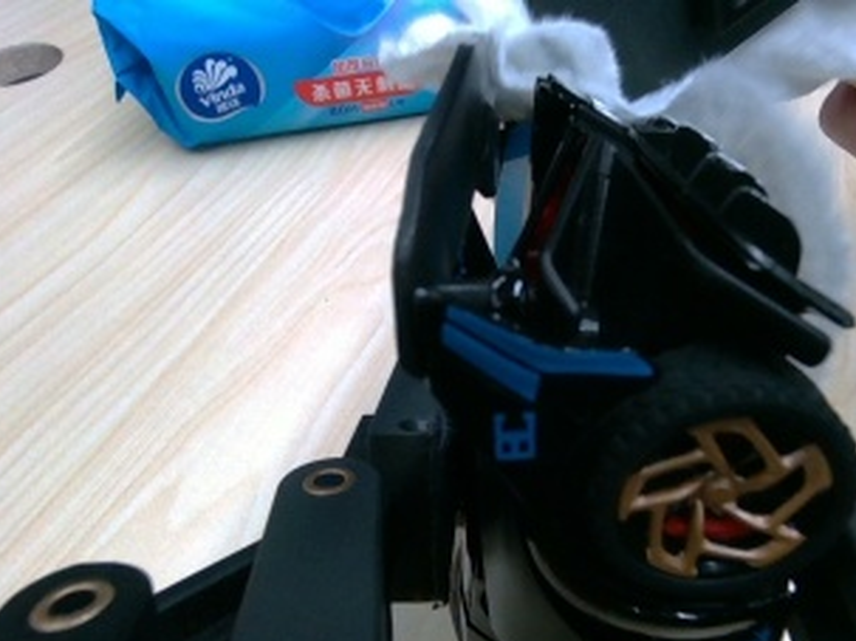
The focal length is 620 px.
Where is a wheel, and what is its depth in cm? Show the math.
Position in the image: (713, 475)
Edge pixels: (577, 455), (852, 504)
Apparent size = √((852 − 577)² + (504 − 455)²) = 279 px
True size ≈ 2.9 cm
Depth = focal length × true size ÷ apparent size = 620 × 2.9 ÷ 279 = 6.4 cm
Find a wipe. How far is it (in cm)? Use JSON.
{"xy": [241, 69], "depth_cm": 26.3}
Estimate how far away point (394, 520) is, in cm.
7.6
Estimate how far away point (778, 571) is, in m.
0.065
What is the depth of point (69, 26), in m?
0.373
